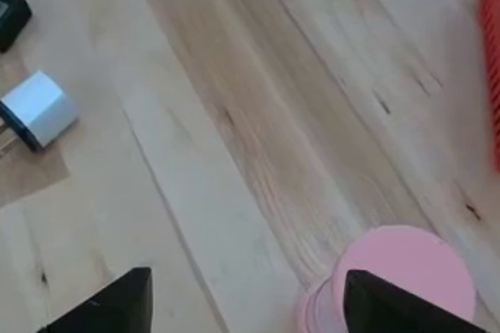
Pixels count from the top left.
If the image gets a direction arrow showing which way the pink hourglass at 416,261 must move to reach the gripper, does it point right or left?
Left.
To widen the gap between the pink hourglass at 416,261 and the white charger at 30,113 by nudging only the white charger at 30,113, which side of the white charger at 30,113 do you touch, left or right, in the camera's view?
Right.
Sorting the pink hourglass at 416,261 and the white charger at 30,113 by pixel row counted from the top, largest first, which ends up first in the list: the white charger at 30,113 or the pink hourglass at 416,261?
The pink hourglass.
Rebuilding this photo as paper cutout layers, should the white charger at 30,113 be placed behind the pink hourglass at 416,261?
Yes.
